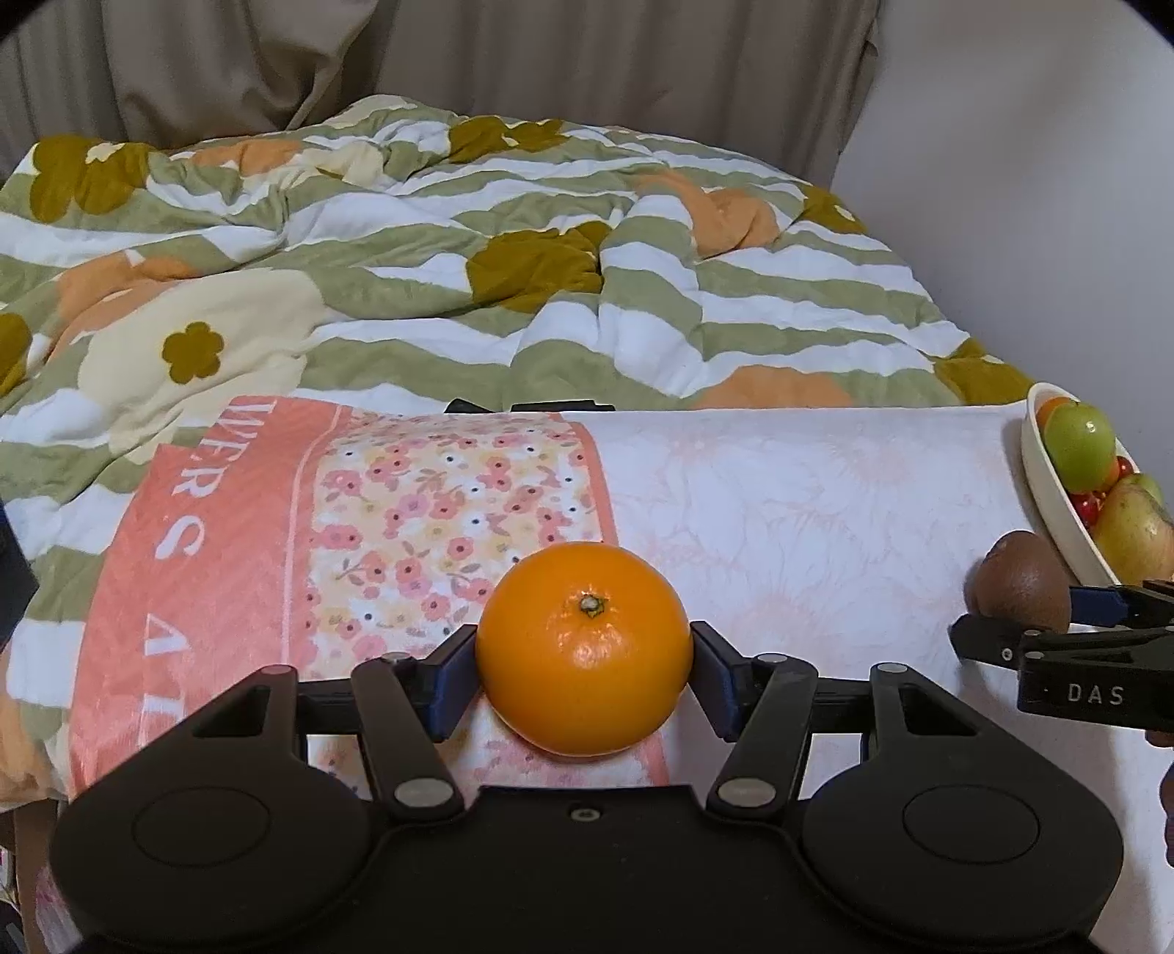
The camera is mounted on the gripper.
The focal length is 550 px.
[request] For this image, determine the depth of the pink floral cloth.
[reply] ~21.7 centimetres.
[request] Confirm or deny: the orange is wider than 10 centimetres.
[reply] No.
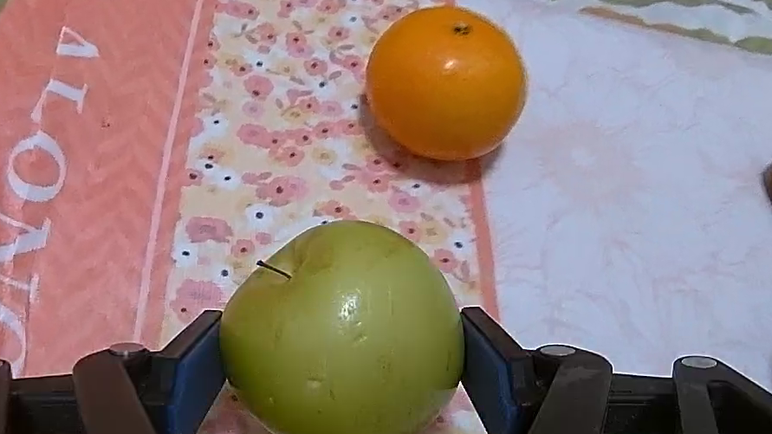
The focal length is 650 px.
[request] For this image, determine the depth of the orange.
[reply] ~21.3 centimetres.
